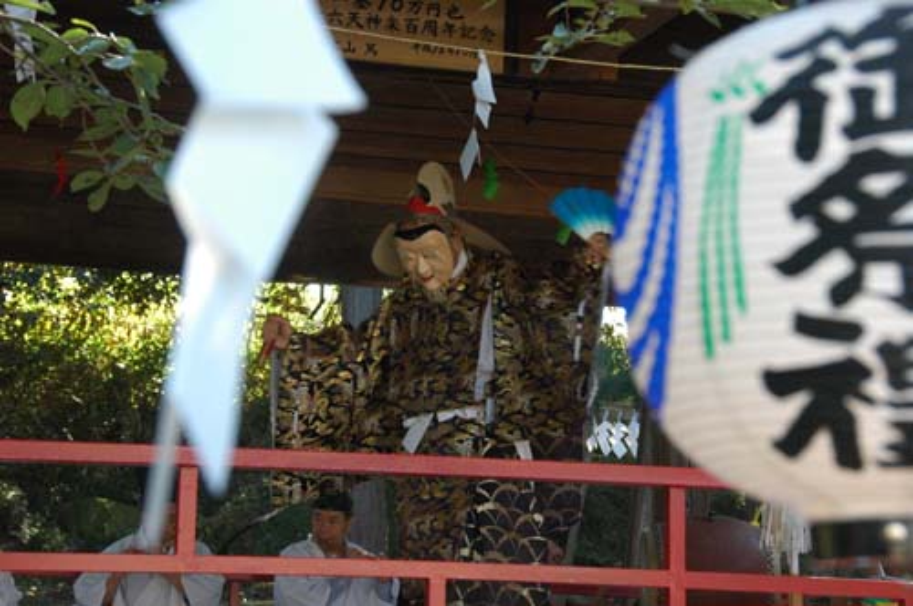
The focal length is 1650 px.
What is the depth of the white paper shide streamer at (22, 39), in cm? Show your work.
Edges: (20, 6), (20, 82)
Actual size ≈ 15.9 cm
Size in the image = 82 - 6 = 76 px
Distance from the camera = focal length * actual size / size in the image = 1650 * 15.9 / 76 = 345.2 cm
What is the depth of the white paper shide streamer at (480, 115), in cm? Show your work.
Edges: (486, 54), (465, 181)
Actual size ≈ 30.2 cm
Size in the image = sqrt((486 - 465)^2 + (181 - 54)^2) = 129 px
Distance from the camera = focal length * actual size / size in the image = 1650 * 30.2 / 129 = 386.3 cm
